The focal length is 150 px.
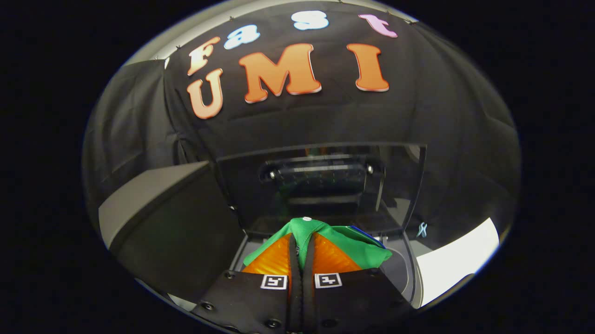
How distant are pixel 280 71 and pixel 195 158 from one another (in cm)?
96.9

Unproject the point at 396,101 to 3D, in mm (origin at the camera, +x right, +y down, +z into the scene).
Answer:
(452, -390, 542)

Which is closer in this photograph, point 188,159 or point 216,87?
point 216,87

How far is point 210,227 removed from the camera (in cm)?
26.7

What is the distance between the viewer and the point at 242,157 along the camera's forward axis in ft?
0.838

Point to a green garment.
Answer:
[351, 247]

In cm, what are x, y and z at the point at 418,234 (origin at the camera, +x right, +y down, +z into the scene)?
(100.7, 60.9, 90.6)

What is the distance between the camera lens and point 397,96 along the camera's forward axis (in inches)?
20.69

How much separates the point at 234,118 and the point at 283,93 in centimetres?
32.4

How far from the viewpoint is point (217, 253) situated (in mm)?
262

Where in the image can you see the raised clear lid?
[321,185]

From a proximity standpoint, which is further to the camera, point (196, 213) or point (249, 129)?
point (249, 129)

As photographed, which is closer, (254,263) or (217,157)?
(254,263)

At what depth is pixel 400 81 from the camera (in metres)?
0.479

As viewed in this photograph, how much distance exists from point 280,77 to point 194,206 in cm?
69.4

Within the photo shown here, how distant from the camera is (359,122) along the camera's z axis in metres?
0.635

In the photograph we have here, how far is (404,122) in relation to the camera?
58.8cm

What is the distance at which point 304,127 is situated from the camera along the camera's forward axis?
0.703 metres

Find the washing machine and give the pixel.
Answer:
[409,273]

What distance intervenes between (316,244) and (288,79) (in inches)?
29.16
